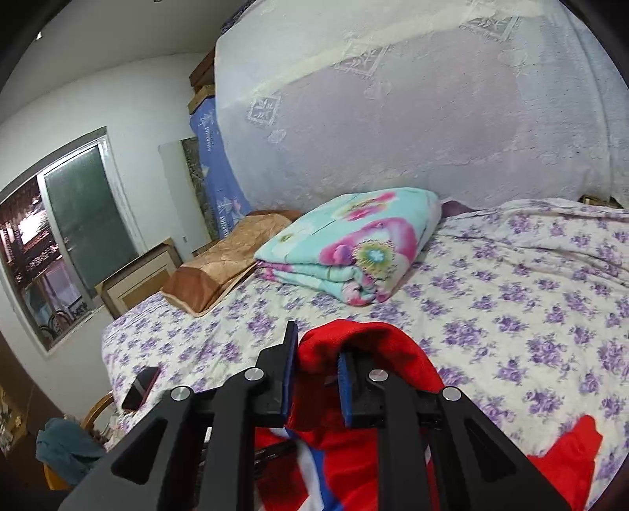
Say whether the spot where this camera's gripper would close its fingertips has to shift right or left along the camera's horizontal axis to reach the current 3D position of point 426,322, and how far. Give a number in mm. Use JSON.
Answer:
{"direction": "right", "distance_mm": 202}

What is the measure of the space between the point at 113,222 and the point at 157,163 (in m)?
0.515

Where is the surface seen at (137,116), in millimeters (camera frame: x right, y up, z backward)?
(-1256, 1062, -1094)

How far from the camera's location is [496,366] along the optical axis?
10.59 inches

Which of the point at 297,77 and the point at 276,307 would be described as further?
the point at 297,77

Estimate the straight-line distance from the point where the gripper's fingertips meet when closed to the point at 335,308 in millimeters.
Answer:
392

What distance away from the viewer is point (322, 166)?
861 mm

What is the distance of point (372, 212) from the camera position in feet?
2.041

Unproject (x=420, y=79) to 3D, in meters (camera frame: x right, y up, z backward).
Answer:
(0.295, 0.533, -0.483)

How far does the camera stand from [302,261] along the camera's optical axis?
60.2 cm

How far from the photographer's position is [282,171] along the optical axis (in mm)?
969

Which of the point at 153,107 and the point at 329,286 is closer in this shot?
the point at 329,286

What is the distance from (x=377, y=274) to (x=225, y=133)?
102.3 centimetres

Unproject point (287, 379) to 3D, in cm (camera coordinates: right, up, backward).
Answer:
(-1.0, -3.8, -7.5)

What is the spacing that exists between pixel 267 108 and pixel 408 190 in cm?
63.6

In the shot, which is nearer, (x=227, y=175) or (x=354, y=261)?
(x=354, y=261)

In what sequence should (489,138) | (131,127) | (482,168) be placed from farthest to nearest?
(131,127)
(482,168)
(489,138)

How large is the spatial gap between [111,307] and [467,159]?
80.02 inches

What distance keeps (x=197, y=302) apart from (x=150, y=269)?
1.044 m

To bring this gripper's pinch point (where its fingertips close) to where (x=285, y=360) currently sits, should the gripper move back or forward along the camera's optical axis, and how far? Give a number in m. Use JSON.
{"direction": "back", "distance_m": 0.045}

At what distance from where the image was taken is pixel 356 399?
0.068m

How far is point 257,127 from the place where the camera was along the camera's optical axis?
34.67 inches

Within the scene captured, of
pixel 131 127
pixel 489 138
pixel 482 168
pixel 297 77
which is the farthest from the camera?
pixel 131 127

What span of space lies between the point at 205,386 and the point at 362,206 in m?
0.612

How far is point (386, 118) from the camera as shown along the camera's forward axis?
61.7 centimetres

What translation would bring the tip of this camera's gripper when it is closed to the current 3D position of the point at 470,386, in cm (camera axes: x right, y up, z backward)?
(22.1, -13.4, -13.6)

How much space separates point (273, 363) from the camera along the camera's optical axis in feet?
0.276
